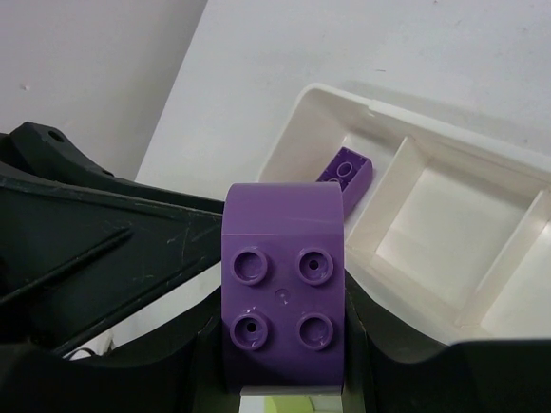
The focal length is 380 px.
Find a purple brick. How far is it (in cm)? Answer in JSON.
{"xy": [281, 228], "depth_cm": 9.6}
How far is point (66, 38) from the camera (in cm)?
53.5
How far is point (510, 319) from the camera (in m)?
0.209
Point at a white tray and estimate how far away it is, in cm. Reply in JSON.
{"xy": [478, 233], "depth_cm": 23.0}
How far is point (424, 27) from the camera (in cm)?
29.8
